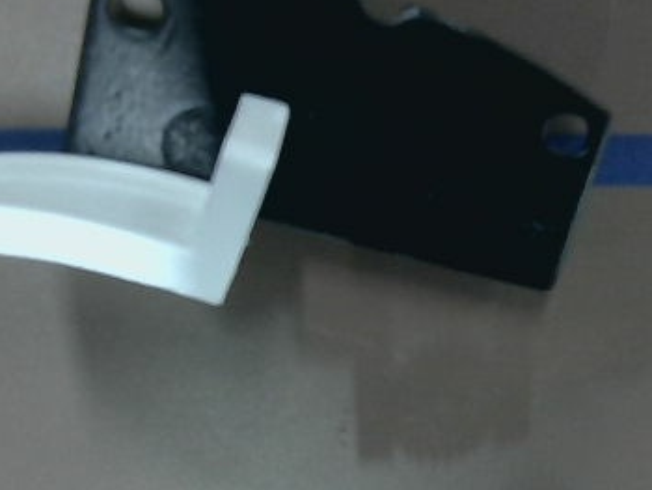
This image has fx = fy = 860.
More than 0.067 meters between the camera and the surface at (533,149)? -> Yes.
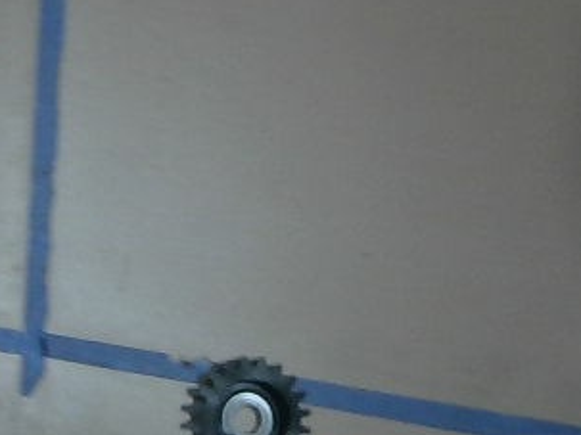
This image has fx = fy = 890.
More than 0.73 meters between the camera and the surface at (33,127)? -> No.
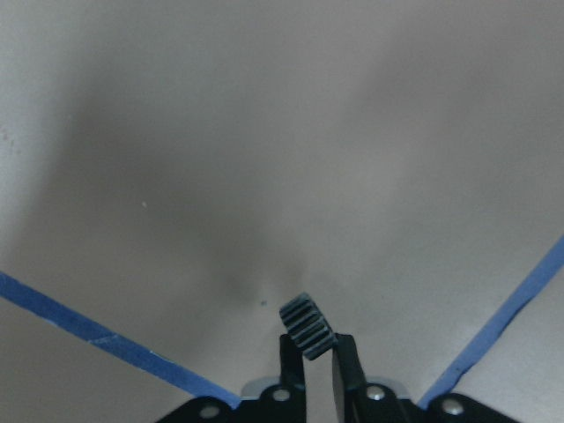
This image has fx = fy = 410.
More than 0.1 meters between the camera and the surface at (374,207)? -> Yes.
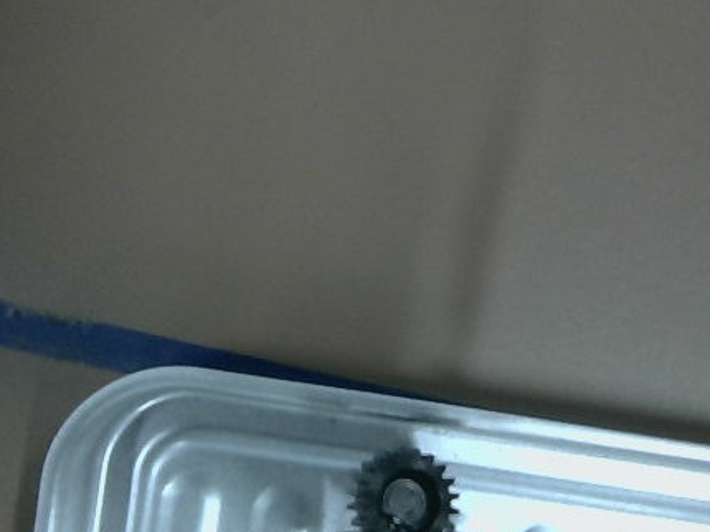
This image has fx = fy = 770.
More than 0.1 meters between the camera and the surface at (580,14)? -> Yes.
